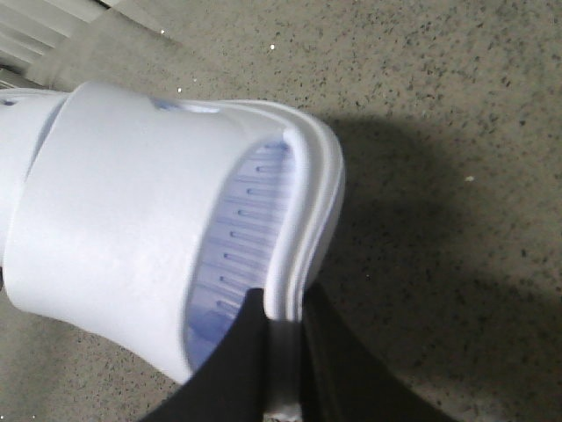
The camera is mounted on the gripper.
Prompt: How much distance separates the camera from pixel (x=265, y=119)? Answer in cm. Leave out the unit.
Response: 14

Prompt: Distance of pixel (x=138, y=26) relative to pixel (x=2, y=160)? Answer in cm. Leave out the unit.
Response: 49

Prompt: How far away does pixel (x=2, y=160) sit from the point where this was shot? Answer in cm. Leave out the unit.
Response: 16

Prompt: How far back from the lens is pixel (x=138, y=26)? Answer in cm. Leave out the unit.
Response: 58

